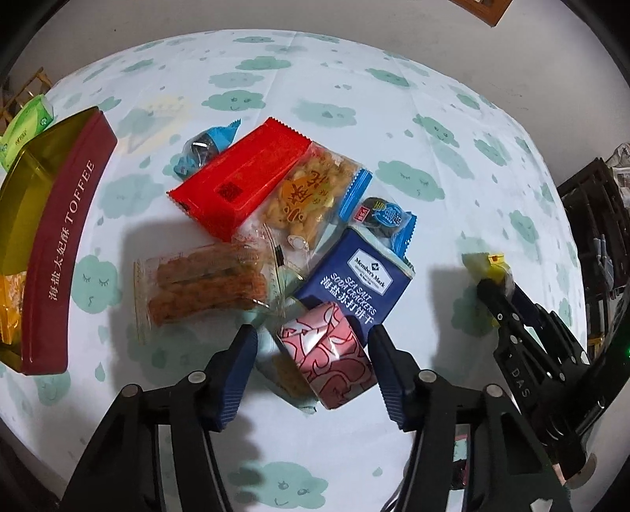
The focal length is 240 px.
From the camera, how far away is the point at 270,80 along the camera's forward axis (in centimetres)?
21.4

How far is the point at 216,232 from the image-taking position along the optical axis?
143 millimetres

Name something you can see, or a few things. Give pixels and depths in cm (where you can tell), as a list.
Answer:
- pink-and-white packet [330,354]: 10.4 cm
- green tissue pack [23,126]
- blue soda-cracker box [358,279]: 14.2 cm
- orange packet [10,307]
- red toffee tin [59,244]
- red packet [244,177]: 15.3 cm

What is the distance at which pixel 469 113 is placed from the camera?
11.11 inches

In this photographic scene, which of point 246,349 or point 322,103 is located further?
point 322,103

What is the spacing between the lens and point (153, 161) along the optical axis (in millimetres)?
161

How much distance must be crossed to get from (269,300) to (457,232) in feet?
0.566

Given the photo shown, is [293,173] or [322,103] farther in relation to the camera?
[322,103]

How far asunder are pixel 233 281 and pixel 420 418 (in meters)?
0.107

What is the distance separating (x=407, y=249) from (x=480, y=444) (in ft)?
0.479

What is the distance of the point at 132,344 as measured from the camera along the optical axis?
0.121 m

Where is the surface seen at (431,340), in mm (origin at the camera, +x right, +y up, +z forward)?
(85, -53, 156)

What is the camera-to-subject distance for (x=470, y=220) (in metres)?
0.198

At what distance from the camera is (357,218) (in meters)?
0.154

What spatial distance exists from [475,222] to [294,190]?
0.585 feet

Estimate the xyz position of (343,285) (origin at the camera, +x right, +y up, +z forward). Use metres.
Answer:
(0.017, -0.010, 0.139)

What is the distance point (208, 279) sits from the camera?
12.4 centimetres

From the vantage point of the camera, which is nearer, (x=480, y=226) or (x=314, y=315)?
(x=314, y=315)
